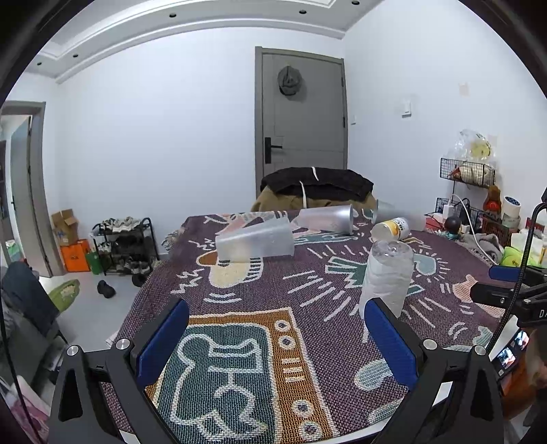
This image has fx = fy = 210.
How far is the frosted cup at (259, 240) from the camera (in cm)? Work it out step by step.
True size ≈ 15.2 cm
Edge pixels: (216, 246), (292, 236)
Size in the image = √((292 − 216)² + (246 − 236)²) = 77 px
Distance from the camera = focal length × true size / size in the image = 210 × 15.2 / 77 = 41.5 cm
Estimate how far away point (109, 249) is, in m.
1.53
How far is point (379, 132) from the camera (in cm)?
131.9
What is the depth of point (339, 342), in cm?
22.4
